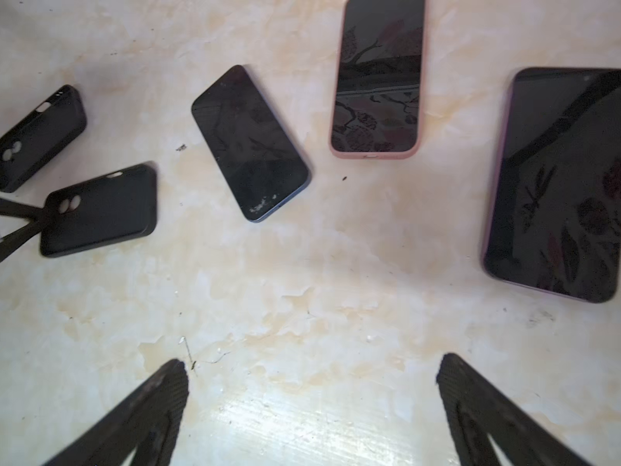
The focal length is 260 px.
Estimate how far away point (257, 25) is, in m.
0.283
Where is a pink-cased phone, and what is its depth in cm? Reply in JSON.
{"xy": [380, 156], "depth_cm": 21.2}
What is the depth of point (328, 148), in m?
0.232
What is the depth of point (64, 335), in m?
0.273
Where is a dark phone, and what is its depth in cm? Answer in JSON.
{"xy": [378, 89], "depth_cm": 22.0}
